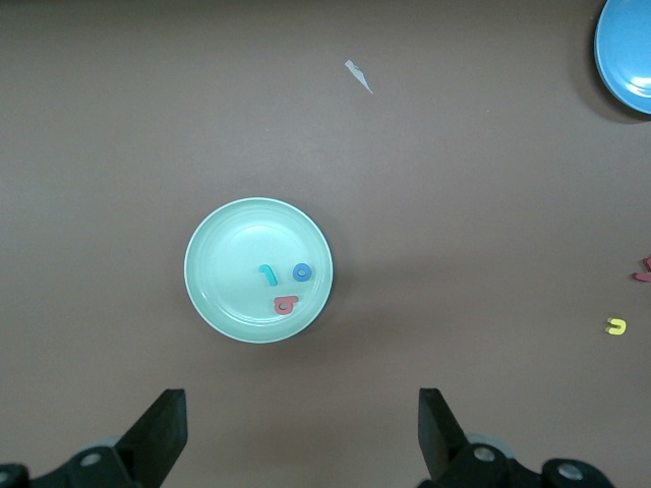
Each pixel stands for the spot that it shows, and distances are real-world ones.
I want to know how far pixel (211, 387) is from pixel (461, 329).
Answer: 38 cm
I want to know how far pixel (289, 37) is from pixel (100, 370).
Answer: 54 cm
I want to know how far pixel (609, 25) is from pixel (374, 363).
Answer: 55 cm
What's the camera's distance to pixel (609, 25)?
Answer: 51 cm
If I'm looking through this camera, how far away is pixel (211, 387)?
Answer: 57 cm
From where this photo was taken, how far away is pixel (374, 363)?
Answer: 58 cm
